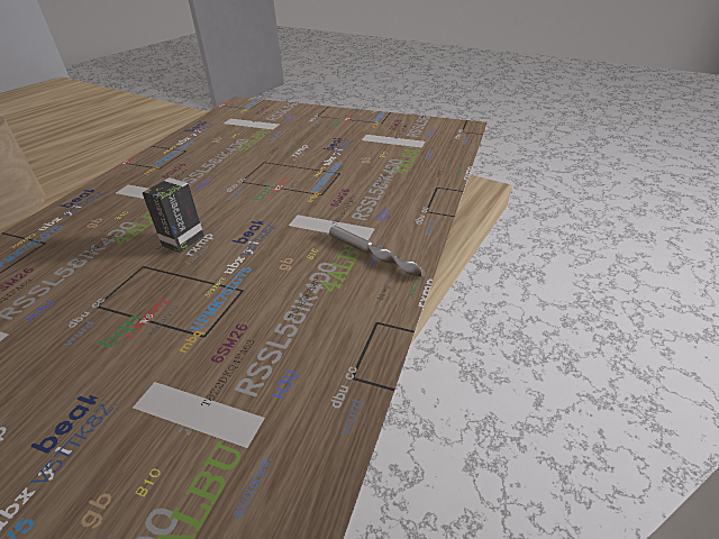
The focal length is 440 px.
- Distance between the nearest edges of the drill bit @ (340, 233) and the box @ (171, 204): 11.0 cm
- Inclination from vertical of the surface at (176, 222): 0°
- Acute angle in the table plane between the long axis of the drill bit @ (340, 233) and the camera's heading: 49°
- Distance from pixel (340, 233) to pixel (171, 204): 13.5 cm
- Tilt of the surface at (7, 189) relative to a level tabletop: 90°
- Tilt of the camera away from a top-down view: 51°
